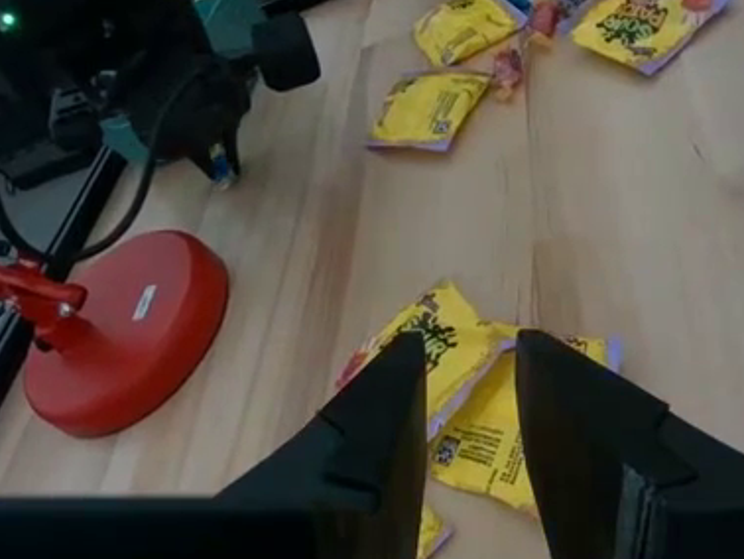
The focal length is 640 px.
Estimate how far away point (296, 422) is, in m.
0.33
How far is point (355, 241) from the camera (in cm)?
39.4
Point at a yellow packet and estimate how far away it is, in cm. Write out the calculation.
Pixel: (475, 18)
Opposite edges: (421, 48), (506, 2)
Size in pixels = √((506 - 421)² + (48 - 2)²) = 97 px
Physical size ≈ 7.2 cm
Depth = focal length · physical size / size in pixels = 640 · 7.2 / 97 = 47.5 cm
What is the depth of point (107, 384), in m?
0.37
